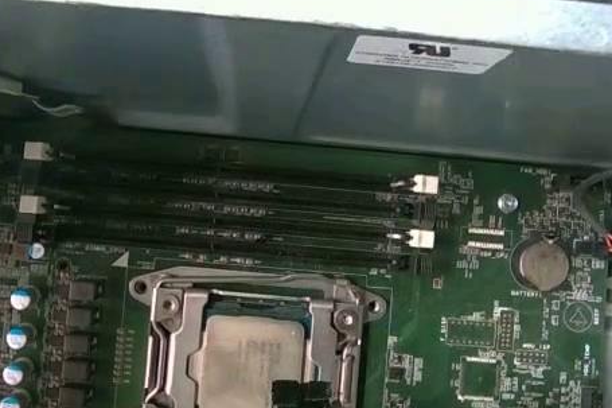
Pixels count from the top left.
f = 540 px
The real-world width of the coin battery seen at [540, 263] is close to 22 millimeters.
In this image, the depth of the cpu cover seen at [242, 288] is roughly 213 millimeters.
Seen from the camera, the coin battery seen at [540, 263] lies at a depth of 212 millimeters.
